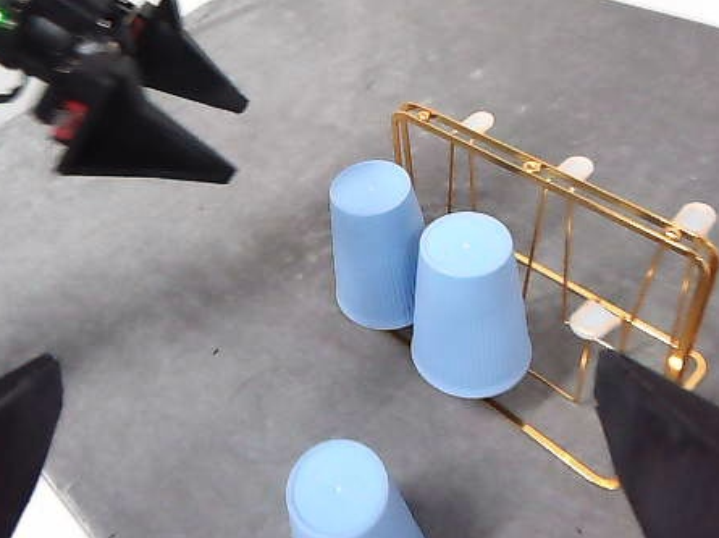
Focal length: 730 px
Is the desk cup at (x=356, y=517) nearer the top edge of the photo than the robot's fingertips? no
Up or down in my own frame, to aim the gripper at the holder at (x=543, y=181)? down
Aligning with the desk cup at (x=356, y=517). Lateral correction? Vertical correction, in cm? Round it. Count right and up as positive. 1, -18
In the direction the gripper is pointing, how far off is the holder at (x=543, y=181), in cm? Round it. 31
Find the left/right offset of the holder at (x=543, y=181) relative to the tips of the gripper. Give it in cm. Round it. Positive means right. 13
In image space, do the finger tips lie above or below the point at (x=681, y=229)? below
